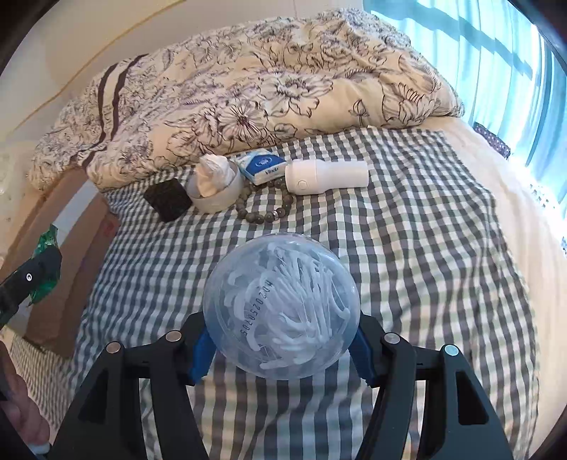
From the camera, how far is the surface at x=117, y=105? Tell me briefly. 48.5 cm.
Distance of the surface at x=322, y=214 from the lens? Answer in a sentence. That's 24.2 cm.
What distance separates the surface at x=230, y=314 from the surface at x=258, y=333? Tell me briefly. Roughly 1.3 cm in a straight line.
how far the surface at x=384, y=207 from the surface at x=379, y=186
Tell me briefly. About 3.6 cm, straight-line.
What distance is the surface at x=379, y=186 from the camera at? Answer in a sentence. Its depth is about 24.8 cm.
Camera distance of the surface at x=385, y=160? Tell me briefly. Close to 26.9 cm.
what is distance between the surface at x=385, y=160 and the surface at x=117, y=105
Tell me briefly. 82.5 cm
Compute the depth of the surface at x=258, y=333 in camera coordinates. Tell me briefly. 7.6 cm, roughly.
